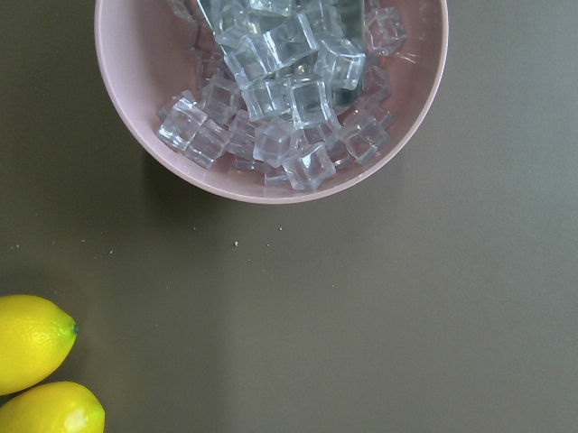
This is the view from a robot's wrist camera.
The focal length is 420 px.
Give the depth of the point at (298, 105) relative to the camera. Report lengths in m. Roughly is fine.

approx. 0.25 m

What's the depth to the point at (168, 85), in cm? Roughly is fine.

approx. 29 cm

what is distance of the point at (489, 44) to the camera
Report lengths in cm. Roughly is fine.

approx. 34 cm

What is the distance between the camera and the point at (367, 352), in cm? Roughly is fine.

approx. 34 cm

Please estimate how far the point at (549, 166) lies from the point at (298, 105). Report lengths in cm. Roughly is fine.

approx. 23 cm

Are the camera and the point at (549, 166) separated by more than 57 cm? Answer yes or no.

no

